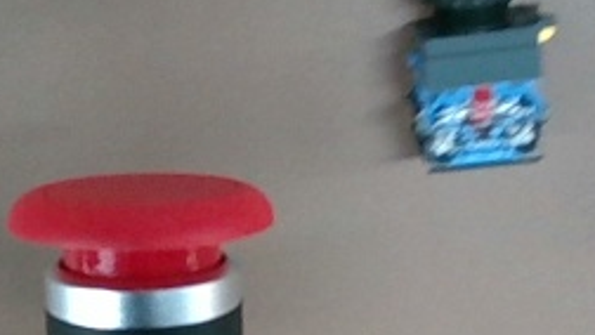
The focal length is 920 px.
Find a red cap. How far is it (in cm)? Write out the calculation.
Pixel: (128, 230)
Edge pixels: (18, 236), (265, 227)
Apparent size = √((265 - 18)² + (236 - 227)²) = 247 px
Real size ≈ 3.8 cm
Distance = focal length × real size / apparent size = 920 × 3.8 / 247 = 14.2 cm
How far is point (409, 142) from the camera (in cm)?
29.0
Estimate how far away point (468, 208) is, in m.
0.30
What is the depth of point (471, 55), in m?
0.25
